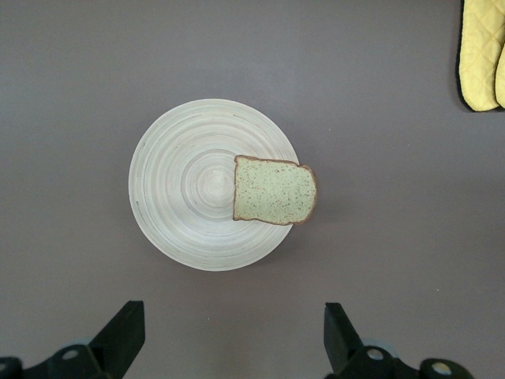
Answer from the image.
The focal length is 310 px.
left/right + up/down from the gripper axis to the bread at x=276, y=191 right: 4.6 cm / up: 3.4 cm
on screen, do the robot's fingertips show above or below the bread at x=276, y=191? below
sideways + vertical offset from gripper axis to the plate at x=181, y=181 left: 12.2 cm / up: 4.8 cm
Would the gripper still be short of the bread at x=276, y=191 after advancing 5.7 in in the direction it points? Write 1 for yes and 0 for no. 1
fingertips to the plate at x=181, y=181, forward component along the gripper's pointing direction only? 39.3 cm
